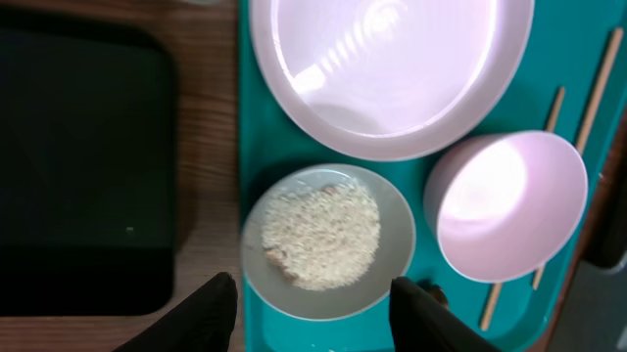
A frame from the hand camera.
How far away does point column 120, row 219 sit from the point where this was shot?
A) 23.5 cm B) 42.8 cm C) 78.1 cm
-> A
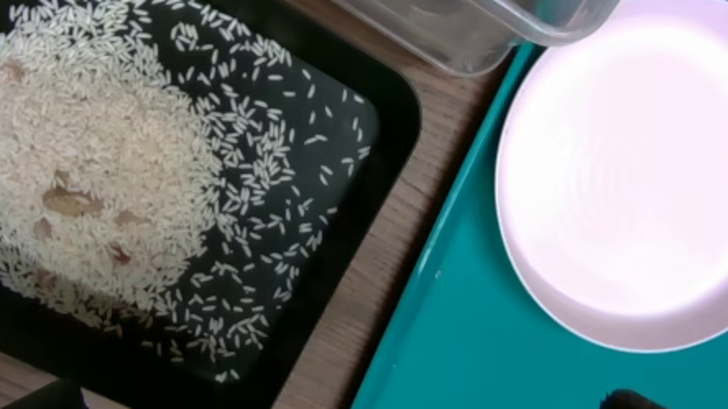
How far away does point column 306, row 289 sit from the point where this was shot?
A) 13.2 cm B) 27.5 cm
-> B
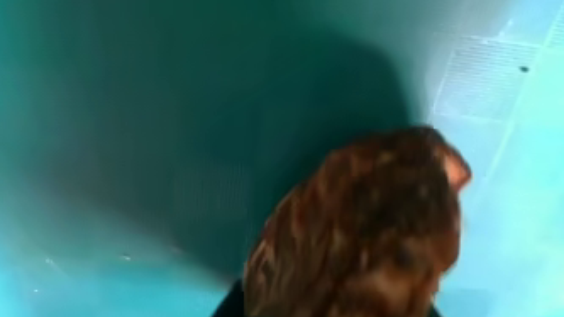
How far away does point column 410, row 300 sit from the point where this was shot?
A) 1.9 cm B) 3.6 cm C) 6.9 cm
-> C
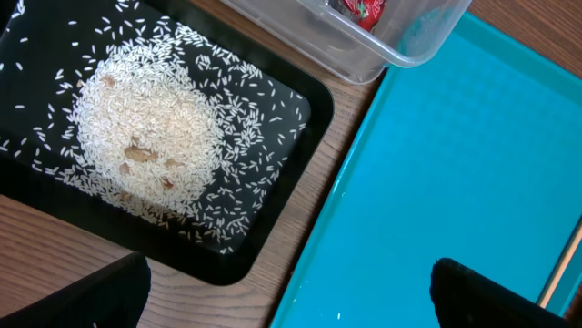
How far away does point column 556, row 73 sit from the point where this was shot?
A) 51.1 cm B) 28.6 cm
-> B
